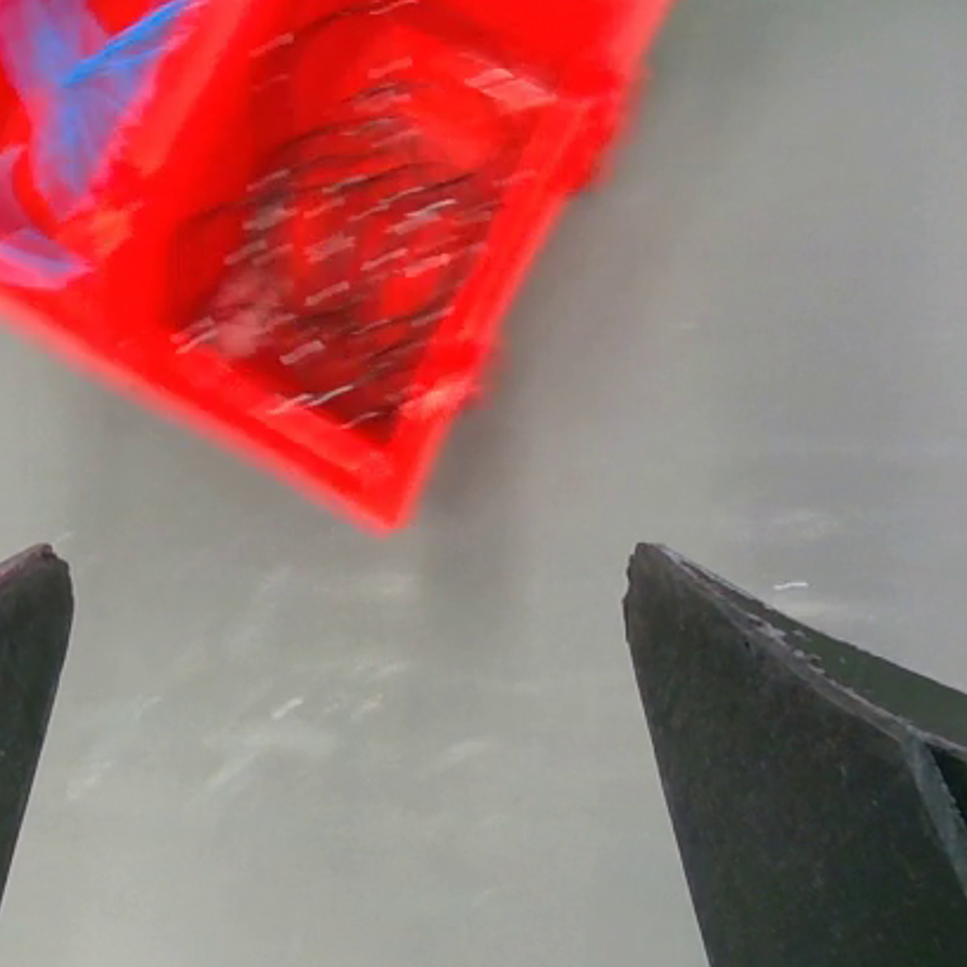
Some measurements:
How far apart sideways are the gripper tips and the red tray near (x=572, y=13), and in what direction? Answer in a sentence. Answer: The side offset from the fingertips to the red tray works out to 7 cm to the right.
How far away from the viewer does the red tray sit? Answer in a sentence. Answer: In camera coordinates, the red tray has a depth of 29 cm.
